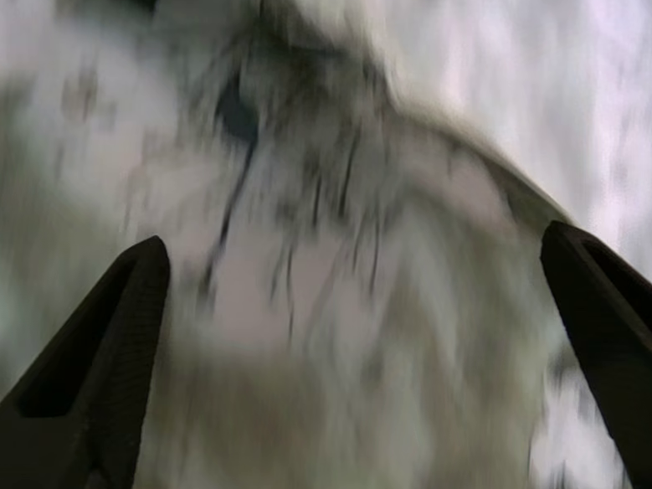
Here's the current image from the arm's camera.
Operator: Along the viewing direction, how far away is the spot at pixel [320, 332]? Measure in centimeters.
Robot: Relative to the camera, the spot at pixel [320, 332] sits at a depth of 15.4 cm.
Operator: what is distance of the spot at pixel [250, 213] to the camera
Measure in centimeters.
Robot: Looking through the camera, the spot at pixel [250, 213] is about 15.9 cm away.
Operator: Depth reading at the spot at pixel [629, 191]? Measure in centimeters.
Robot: Looking through the camera, the spot at pixel [629, 191] is about 19.2 cm away.
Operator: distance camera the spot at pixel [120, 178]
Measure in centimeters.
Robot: Along the camera's viewing axis, the spot at pixel [120, 178] is 15.1 cm out.
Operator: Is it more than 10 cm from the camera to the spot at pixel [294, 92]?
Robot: Yep.
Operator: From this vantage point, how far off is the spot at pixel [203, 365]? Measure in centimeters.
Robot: From where the picture was taken, the spot at pixel [203, 365] is about 14.1 cm away.
